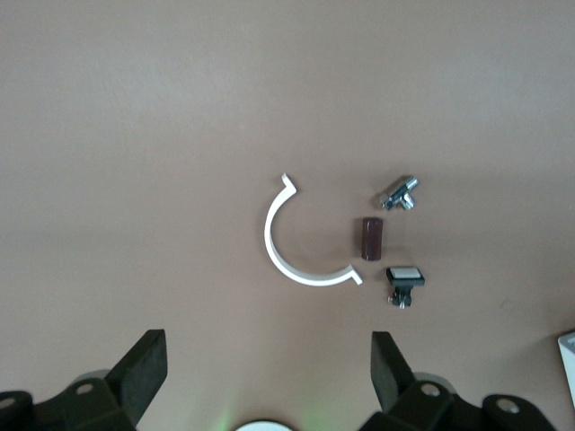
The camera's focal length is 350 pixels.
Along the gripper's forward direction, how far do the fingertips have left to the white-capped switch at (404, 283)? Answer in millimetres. 350
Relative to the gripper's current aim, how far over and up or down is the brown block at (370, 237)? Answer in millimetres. right: 127 and up: 5
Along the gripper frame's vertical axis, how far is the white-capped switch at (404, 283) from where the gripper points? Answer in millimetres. down: 64
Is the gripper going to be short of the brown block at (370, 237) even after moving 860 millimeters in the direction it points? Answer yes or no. no
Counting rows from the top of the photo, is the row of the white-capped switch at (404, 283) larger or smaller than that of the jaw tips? smaller
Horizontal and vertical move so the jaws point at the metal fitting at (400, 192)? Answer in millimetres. right: 167 and up: 71
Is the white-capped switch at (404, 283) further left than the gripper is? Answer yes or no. no
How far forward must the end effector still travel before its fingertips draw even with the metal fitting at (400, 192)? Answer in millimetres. 341
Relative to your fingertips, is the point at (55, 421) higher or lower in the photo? lower
